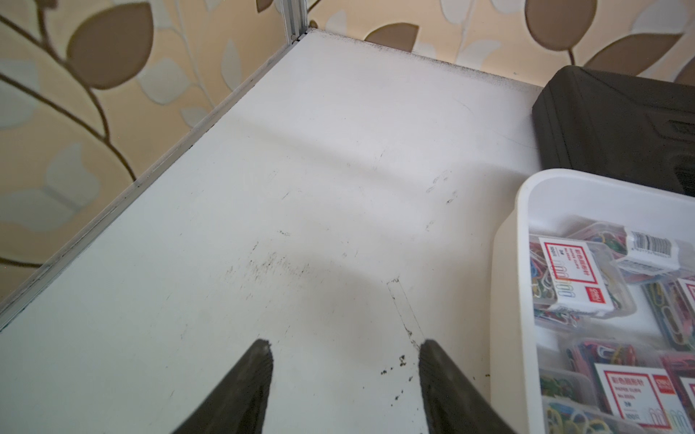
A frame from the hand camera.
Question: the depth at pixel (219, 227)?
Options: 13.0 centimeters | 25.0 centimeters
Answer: 25.0 centimeters

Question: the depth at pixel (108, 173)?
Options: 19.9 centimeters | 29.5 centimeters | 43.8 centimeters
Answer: 29.5 centimeters

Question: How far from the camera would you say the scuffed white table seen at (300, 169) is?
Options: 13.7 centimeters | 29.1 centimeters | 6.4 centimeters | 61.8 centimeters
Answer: 29.1 centimeters

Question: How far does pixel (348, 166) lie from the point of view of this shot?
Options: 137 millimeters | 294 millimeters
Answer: 294 millimeters

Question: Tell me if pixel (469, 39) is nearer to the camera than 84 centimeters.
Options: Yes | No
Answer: Yes

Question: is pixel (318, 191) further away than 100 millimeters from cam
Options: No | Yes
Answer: Yes

